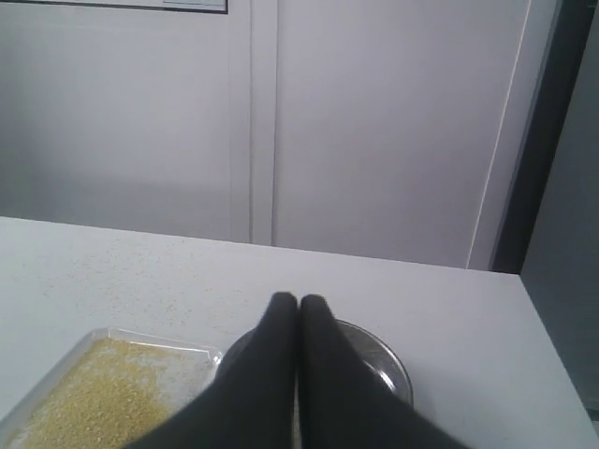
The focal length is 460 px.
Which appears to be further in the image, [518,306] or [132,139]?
[132,139]

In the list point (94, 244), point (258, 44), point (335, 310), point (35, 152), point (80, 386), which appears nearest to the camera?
point (80, 386)

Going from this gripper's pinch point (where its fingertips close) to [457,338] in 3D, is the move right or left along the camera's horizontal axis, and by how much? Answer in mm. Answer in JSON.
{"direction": "right", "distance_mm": 215}

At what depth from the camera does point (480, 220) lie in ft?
3.679

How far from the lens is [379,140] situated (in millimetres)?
1083

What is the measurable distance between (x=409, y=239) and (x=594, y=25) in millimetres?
592

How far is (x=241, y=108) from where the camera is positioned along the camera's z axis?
1.109m

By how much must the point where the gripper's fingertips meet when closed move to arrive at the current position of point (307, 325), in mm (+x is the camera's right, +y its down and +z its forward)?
(2, -6, -23)

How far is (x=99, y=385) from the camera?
0.537 meters

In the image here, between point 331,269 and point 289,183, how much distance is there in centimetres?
43.3

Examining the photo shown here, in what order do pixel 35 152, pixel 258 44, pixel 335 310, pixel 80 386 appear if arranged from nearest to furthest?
pixel 80 386
pixel 335 310
pixel 258 44
pixel 35 152

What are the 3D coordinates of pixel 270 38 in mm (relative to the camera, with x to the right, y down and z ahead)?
(-61, -369, 1032)

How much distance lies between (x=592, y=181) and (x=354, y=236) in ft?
1.814

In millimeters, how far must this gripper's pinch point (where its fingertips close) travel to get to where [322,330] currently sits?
27

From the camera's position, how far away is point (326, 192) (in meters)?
1.161

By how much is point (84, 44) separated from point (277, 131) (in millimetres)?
508

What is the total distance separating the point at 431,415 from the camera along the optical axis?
1.667 ft

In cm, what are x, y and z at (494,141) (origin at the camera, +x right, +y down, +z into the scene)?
(44.0, -14.0, 104.0)

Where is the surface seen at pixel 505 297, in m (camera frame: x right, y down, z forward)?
(0.319, 0.144, 0.714)

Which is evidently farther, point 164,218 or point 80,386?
point 164,218

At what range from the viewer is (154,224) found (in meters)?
1.300

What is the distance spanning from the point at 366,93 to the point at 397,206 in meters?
0.290

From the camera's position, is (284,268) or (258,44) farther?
(258,44)

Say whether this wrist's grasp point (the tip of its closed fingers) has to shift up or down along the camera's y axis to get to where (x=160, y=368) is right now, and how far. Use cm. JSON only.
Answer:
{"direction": "down", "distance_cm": 16.7}

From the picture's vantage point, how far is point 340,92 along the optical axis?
1052 millimetres

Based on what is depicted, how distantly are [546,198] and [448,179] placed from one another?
206 millimetres

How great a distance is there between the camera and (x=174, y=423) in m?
0.063
